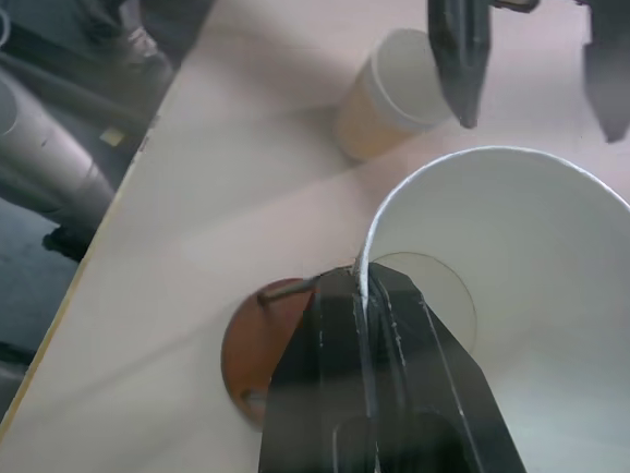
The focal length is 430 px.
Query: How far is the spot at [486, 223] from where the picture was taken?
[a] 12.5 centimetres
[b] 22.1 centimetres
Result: [a]
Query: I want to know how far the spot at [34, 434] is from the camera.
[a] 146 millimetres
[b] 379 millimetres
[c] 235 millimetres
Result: [c]
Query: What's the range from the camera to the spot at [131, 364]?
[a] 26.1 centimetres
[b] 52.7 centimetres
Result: [a]
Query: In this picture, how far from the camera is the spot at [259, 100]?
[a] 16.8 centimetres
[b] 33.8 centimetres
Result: [b]
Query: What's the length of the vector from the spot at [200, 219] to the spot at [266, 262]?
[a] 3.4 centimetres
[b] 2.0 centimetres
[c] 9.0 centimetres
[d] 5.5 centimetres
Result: [d]
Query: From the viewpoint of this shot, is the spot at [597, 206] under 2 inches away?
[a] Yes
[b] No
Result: [b]
